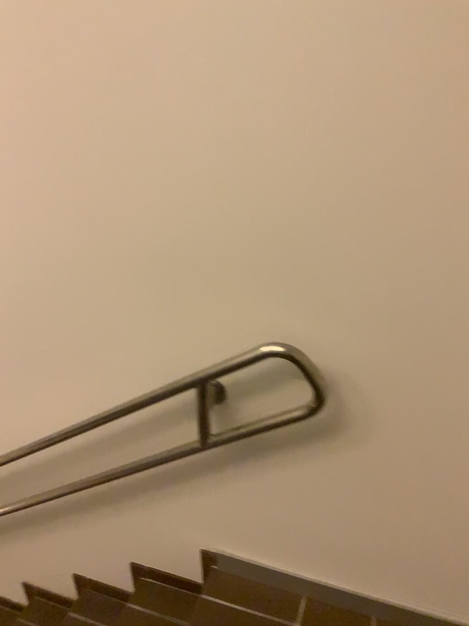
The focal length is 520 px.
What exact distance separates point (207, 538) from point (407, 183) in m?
1.25

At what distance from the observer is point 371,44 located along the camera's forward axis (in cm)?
87

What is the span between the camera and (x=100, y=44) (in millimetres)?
1022

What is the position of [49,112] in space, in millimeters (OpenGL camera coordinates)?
(-401, 421, -1132)

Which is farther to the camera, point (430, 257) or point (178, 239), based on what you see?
point (178, 239)

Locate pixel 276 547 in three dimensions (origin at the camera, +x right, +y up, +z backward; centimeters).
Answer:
(13, -72, -154)

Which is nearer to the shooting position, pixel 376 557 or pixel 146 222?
pixel 146 222

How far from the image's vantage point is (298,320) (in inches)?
45.6

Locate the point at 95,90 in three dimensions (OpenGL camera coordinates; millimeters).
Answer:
(-284, 442, -1069)

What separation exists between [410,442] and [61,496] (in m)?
1.22

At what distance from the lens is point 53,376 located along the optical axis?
1537 mm

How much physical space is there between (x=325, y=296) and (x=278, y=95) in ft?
1.35

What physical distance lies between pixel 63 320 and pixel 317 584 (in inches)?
41.7

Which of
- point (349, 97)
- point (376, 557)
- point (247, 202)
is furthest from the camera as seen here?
point (376, 557)

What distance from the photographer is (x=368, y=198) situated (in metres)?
0.98

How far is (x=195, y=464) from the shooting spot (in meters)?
1.50

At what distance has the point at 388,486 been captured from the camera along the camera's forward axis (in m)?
1.29

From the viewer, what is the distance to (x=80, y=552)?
1935mm

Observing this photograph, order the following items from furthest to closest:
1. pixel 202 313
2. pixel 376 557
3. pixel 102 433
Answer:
pixel 102 433, pixel 376 557, pixel 202 313

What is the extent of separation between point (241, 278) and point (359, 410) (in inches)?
16.3

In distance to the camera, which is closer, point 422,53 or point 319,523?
point 422,53

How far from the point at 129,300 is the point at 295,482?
0.65 meters

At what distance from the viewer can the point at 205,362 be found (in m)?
1.31
